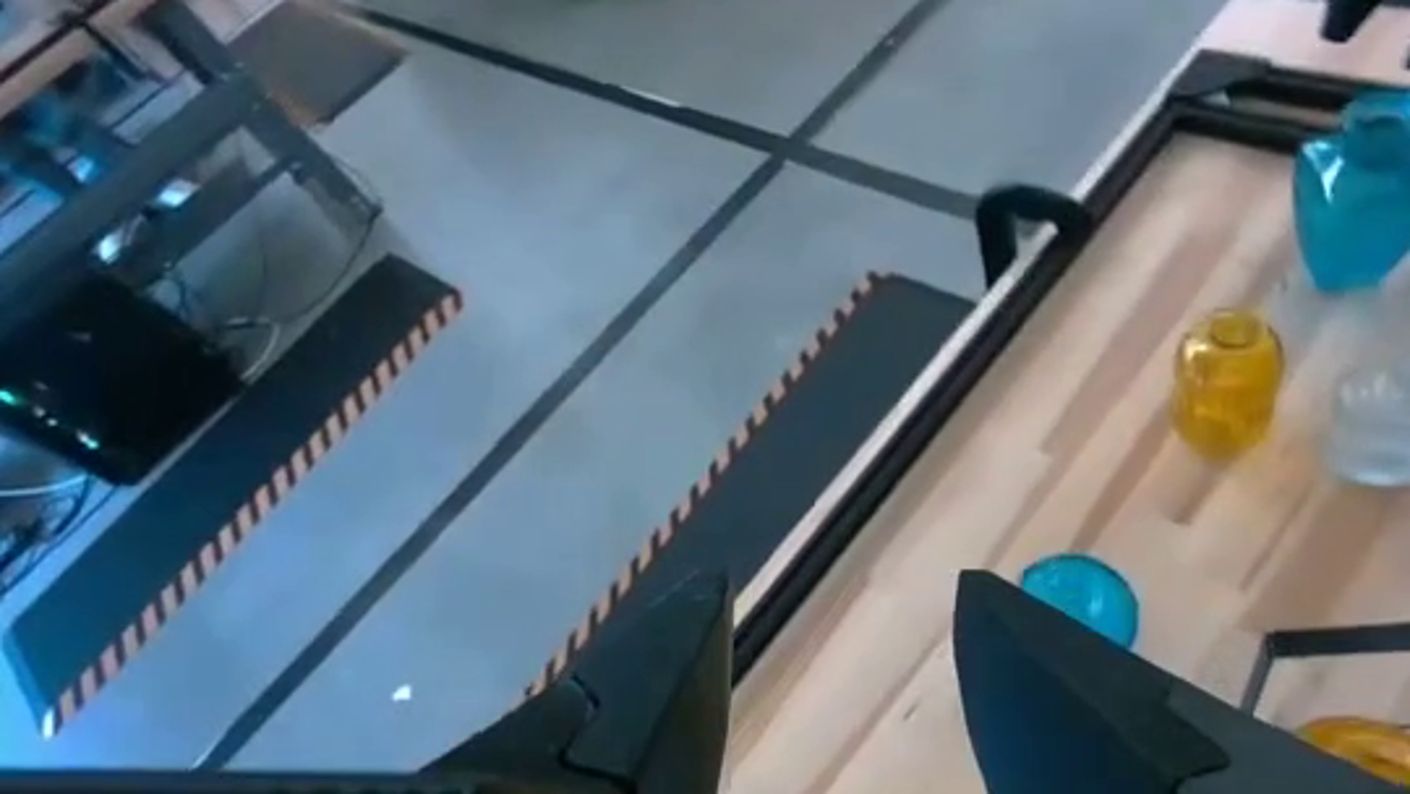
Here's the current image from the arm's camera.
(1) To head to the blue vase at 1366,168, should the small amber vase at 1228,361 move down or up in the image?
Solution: up
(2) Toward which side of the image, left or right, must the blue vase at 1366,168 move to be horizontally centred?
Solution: left
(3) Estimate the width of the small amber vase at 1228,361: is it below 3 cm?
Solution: no
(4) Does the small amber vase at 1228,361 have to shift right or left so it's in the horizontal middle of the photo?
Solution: left
